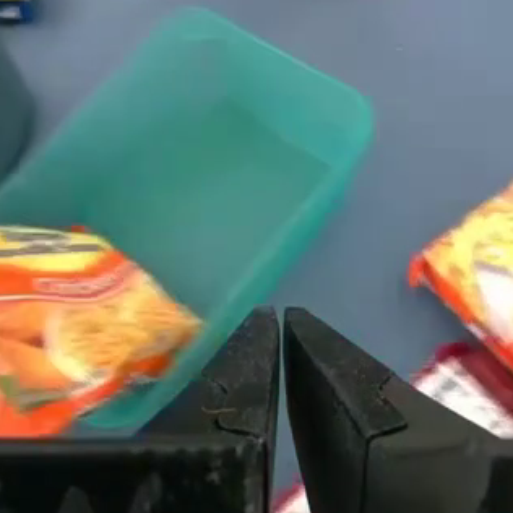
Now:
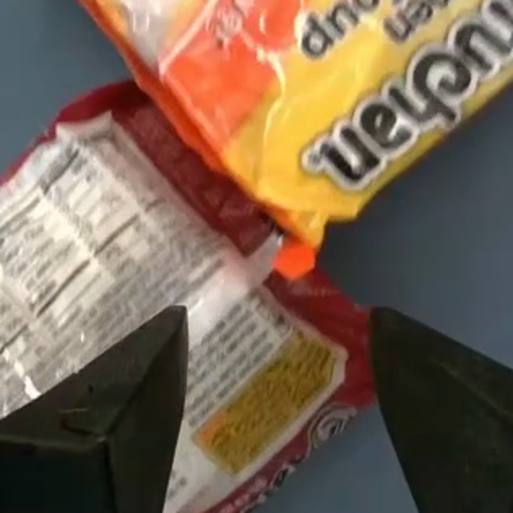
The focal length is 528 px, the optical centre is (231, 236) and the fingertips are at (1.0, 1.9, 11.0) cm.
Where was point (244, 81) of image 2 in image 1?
out of view
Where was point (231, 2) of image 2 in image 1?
out of view
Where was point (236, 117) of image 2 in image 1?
out of view
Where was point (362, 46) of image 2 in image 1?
out of view
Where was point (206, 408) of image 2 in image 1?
out of view
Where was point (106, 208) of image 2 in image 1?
[479, 413]
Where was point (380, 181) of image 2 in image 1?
out of view
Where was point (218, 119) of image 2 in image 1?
out of view
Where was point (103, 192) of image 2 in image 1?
[474, 404]
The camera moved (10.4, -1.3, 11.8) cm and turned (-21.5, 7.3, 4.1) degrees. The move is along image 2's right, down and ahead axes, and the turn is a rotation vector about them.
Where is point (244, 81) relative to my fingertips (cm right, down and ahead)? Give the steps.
In image 1: out of view, so can't triangulate
Estimated depth ≈ 11.6 cm
Right of the camera = (x - centre x) * depth / focal length = (244 - 231) * 11.6 / 528 = 0.3 cm
Down from the camera = (y - centre y) * depth / focal length = (81 - 236) * 11.6 / 528 = -3.4 cm
From the fingertips = (right, down, depth) - fingertips = (0.3, -3.4, 11.6) - (1.0, 1.9, 11.0) = (-0.7, -5.3, 0.6) cm
Would the fingertips close on that exact spot? no
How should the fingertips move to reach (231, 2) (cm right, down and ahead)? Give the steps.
In image 1: out of view, so can't triangulate
Estimated depth ≈ 11.5 cm
Right of the camera = (x - centre x) * depth / focal length = (231 - 231) * 11.5 / 528 = 0.0 cm
Down from the camera = (y - centre y) * depth / focal length = (2 - 236) * 11.5 / 528 = -5.1 cm
From the fingertips = (right, down, depth) - fingertips = (0.0, -5.1, 11.5) - (1.0, 1.9, 11.0) = (-1.0, -7.0, 0.5) cm
Would the fingertips close on that exact spot? no
